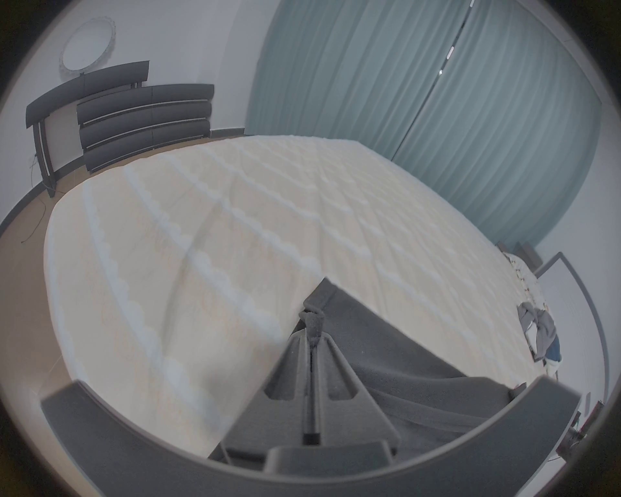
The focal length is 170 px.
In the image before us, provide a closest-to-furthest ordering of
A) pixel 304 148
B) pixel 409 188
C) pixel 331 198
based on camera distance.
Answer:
pixel 331 198
pixel 304 148
pixel 409 188

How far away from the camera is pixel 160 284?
11.2 cm

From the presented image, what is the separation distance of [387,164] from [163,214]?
3.325ft

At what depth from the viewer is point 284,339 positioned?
123 mm

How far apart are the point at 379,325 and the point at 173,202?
0.279 m

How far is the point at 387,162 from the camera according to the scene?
0.882m

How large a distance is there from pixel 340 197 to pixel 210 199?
0.747 ft

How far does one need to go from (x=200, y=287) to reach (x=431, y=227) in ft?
1.706

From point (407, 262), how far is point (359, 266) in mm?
106

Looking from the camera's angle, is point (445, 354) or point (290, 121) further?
point (290, 121)

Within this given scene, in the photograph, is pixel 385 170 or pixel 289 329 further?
pixel 385 170

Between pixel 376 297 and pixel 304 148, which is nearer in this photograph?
pixel 376 297

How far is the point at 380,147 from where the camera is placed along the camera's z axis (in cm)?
122.7

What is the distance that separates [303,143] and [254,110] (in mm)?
1721

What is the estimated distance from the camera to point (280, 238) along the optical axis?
0.195 m

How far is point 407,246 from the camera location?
0.286m

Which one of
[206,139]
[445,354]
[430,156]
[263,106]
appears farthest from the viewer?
[263,106]

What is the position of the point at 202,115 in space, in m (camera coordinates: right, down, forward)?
(-1.034, -1.281, 1.182)

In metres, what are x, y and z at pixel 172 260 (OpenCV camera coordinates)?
(-0.128, 0.011, 0.130)

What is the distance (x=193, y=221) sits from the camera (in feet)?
0.551

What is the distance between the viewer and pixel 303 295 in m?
0.155

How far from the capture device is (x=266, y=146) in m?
0.396

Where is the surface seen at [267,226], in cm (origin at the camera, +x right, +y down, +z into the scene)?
(-5.2, -2.7, 20.2)
